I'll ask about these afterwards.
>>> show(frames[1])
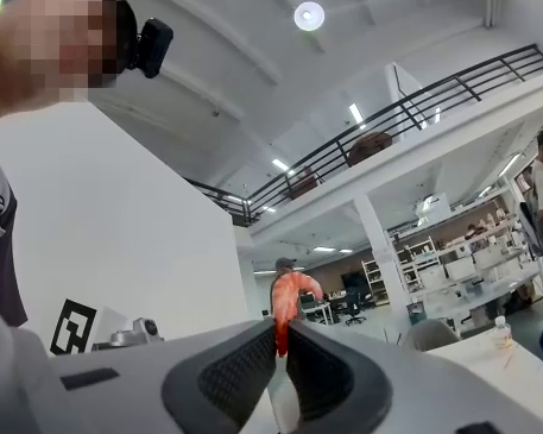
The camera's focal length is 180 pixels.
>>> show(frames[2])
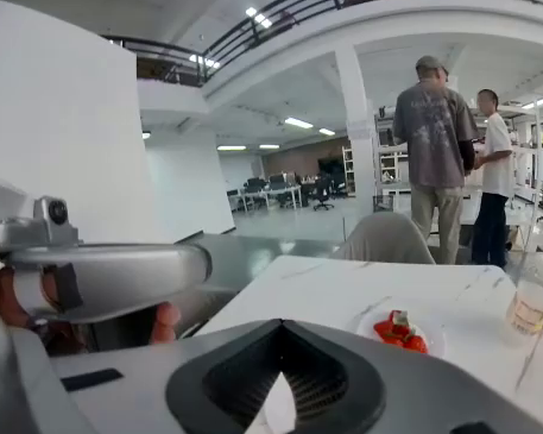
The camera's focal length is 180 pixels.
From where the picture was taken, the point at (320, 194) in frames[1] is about 2.95m away.
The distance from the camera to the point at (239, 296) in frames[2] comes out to 0.45m.
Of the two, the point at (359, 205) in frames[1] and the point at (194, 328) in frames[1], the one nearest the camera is the point at (194, 328) in frames[1].
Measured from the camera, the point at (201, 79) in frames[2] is 3.05m away.
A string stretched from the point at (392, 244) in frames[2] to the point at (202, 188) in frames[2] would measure 4.43m.
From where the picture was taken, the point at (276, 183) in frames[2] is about 6.15m away.
